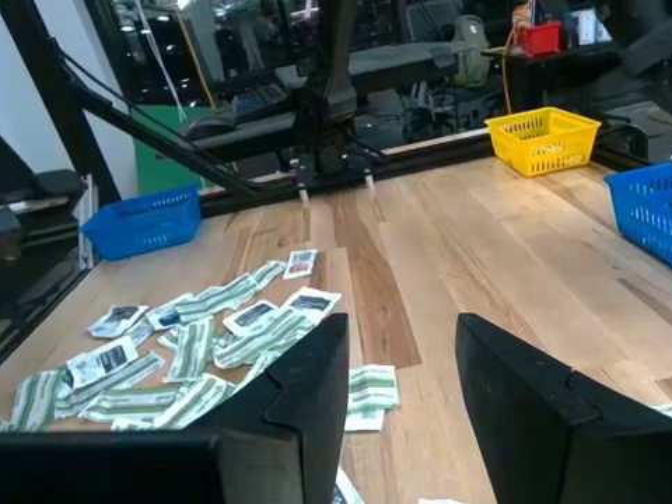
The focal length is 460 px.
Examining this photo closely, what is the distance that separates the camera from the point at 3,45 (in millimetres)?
2761

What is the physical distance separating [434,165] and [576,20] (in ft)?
6.33

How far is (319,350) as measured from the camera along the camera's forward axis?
0.274 ft

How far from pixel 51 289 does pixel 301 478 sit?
2.139 feet

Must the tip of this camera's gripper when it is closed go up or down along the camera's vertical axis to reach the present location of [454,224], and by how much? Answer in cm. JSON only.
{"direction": "up", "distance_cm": 5.1}

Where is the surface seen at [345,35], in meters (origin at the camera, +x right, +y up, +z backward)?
(0.013, 0.287, -0.606)

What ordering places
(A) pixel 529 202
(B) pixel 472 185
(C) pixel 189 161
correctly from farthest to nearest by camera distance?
(C) pixel 189 161
(B) pixel 472 185
(A) pixel 529 202

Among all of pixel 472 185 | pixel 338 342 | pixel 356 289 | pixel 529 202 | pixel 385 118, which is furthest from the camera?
pixel 385 118

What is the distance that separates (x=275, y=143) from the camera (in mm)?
1061

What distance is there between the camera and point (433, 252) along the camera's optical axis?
478mm

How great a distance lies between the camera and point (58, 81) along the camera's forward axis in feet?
2.08

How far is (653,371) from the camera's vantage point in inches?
10.66

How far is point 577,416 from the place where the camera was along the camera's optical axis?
0.06 m

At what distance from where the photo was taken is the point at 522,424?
0.229 feet

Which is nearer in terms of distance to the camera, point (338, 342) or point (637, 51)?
point (338, 342)

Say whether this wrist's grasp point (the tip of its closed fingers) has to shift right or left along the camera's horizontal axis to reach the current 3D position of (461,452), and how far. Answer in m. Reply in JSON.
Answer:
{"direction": "right", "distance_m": 0.053}

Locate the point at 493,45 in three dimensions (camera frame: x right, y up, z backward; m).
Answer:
(1.091, 1.430, -3.084)

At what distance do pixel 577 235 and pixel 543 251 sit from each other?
44 millimetres

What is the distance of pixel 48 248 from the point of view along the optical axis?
76.5 centimetres

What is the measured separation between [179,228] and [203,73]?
10.612 feet

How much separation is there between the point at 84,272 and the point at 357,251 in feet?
1.29

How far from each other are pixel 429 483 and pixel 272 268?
329 millimetres

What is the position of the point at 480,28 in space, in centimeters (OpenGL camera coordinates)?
(99.3, 152.8, -305.3)

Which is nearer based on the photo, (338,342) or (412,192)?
(338,342)

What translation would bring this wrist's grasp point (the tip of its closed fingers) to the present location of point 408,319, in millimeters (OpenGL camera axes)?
(43, -38, -271)

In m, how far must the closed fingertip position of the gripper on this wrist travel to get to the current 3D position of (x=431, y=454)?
0.18

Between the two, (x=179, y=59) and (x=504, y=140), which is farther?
(x=179, y=59)
